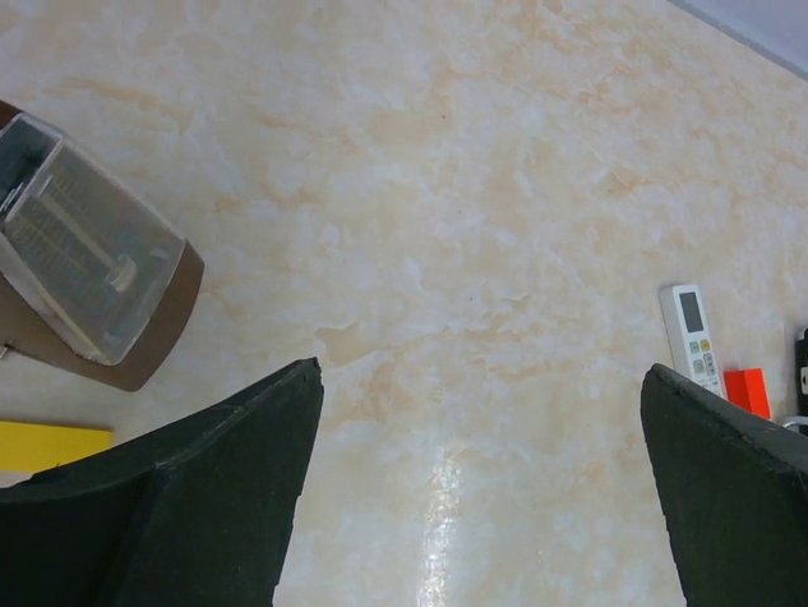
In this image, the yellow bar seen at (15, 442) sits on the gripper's left.
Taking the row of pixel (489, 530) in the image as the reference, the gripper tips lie above it.
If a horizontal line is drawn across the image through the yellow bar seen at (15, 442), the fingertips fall above it.
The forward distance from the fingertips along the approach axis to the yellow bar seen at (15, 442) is 5 centimetres.
